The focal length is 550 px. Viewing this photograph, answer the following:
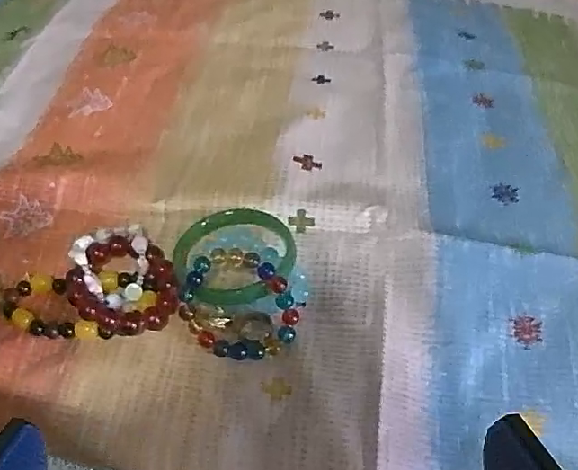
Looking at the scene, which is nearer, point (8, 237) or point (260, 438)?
point (260, 438)

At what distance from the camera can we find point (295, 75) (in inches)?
18.03

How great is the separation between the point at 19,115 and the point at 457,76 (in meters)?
0.384

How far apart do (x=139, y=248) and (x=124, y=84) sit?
193mm

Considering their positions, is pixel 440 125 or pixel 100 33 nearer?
pixel 440 125

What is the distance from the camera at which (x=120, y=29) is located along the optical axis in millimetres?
510

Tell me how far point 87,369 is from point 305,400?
0.119 meters

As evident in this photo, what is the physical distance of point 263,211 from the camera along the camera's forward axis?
0.347 meters

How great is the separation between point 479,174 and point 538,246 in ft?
0.235

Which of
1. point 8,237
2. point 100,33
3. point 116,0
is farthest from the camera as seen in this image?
point 116,0

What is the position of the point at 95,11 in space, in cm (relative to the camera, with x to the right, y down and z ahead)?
(-20.5, -24.4, 53.7)

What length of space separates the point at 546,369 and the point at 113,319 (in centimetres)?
24.5

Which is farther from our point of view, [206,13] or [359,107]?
[206,13]

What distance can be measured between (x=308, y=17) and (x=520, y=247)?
322mm

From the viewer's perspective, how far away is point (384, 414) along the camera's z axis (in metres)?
0.264

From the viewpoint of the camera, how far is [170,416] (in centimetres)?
26.7

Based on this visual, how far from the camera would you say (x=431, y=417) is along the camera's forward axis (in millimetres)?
265

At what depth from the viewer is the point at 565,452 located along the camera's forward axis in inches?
9.90

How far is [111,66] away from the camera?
467 mm

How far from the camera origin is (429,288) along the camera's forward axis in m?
0.312

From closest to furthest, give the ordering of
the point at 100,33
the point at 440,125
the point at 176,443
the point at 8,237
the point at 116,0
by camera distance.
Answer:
1. the point at 176,443
2. the point at 8,237
3. the point at 440,125
4. the point at 100,33
5. the point at 116,0

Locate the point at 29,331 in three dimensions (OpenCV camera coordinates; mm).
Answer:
(-149, 53, 290)

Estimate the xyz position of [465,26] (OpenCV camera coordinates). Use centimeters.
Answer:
(18.5, -22.2, 53.6)
